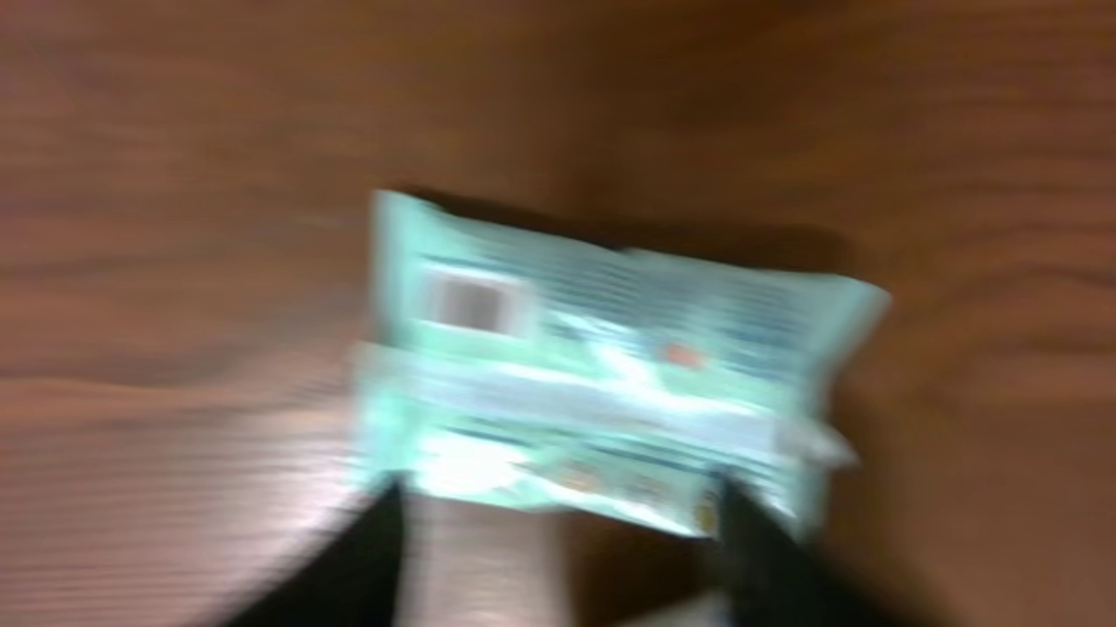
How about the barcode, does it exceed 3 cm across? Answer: no
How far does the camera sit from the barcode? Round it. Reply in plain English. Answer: The z-distance from the camera to the barcode is 15 cm.
